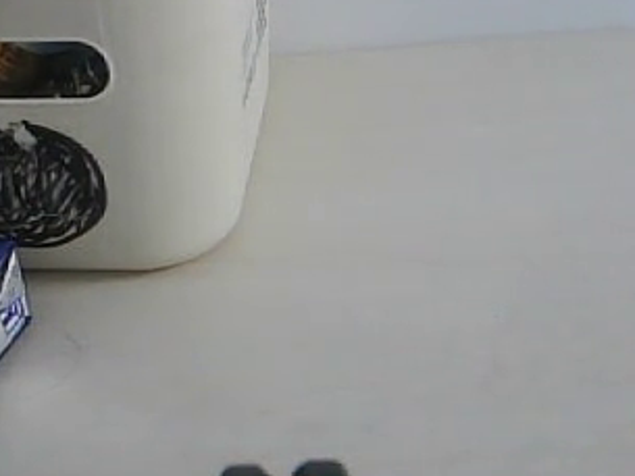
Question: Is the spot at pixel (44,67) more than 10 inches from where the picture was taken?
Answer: Yes.

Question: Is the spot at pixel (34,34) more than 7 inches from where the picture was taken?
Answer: Yes.

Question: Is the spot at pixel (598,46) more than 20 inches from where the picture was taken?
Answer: Yes.

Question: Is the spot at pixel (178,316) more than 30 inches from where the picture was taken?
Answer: No.

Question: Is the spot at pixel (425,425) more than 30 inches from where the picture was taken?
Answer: No.

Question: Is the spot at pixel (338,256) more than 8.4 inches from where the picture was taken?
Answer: Yes.

